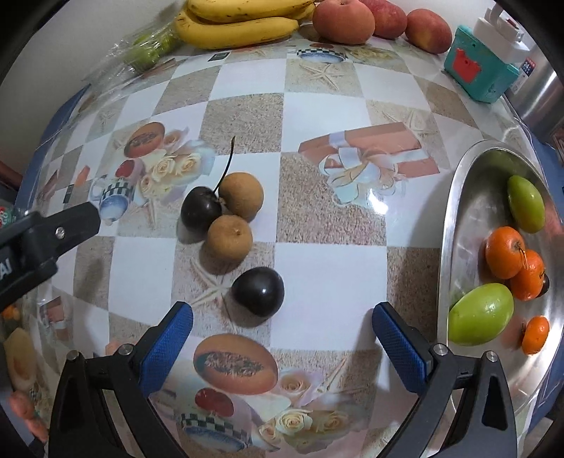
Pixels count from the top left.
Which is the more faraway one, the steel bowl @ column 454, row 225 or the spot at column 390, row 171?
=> The spot at column 390, row 171.
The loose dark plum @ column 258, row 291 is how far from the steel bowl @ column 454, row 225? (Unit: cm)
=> About 10.7 cm, straight-line.
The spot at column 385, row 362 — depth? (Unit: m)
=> It's roughly 0.104 m from the lens.
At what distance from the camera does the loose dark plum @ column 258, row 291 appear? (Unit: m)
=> Roughly 0.101 m.
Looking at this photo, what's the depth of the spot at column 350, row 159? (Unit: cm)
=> Somewhere near 13.0 cm.
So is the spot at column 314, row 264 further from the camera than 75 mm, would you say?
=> Yes
